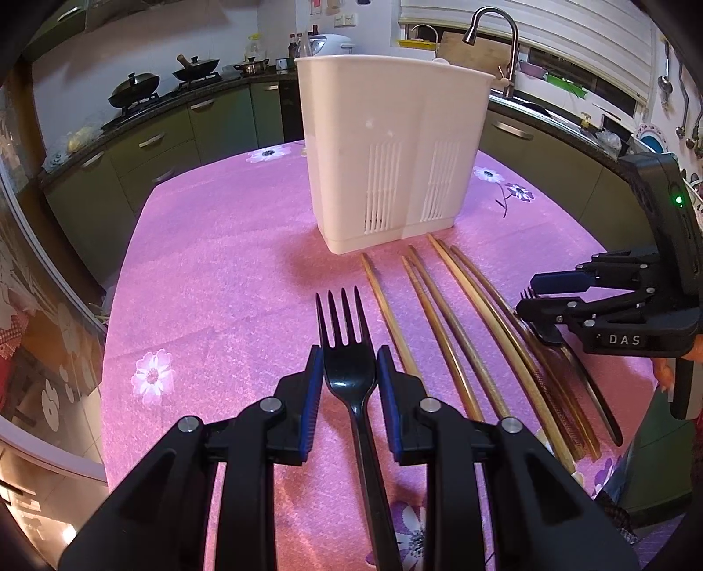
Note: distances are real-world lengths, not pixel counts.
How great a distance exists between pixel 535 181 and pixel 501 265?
0.69 meters

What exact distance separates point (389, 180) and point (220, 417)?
0.20 m

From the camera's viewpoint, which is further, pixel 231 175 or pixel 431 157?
pixel 231 175

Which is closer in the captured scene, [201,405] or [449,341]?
[201,405]

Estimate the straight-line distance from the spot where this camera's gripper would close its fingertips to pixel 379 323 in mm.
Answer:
60

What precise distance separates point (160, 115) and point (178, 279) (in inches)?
52.05

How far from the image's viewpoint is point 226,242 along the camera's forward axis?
0.24m

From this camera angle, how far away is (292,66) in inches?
51.42

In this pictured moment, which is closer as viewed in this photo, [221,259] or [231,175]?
[221,259]

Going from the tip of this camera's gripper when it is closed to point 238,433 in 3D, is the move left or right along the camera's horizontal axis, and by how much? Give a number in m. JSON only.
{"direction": "left", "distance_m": 0.031}

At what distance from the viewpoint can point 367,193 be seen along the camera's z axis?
188mm

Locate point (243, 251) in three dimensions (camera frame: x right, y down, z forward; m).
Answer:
(-0.097, -0.033, 0.233)

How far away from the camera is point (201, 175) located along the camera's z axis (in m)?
0.36

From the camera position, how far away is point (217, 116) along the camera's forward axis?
114.1 centimetres

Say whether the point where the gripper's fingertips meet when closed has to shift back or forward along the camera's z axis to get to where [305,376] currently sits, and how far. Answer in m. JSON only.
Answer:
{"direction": "back", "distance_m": 0.032}

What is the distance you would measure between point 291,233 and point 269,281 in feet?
0.20

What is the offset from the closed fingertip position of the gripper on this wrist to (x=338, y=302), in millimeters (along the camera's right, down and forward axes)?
(-7, -25, 66)

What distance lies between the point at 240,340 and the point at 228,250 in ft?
0.33

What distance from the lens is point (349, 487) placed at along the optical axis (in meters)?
0.12

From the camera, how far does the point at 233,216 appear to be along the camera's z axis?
272 millimetres

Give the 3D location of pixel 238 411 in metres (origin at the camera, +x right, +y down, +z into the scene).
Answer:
(-0.067, 0.075, 0.142)

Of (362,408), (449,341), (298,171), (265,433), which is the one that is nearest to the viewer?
(265,433)

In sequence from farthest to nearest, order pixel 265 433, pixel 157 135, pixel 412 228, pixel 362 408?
pixel 157 135, pixel 412 228, pixel 362 408, pixel 265 433

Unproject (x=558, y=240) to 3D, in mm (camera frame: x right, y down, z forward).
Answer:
(255, -58, 254)

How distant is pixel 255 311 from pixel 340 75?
167 mm

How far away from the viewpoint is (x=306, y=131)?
17.2 centimetres

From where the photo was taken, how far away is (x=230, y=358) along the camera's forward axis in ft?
0.54
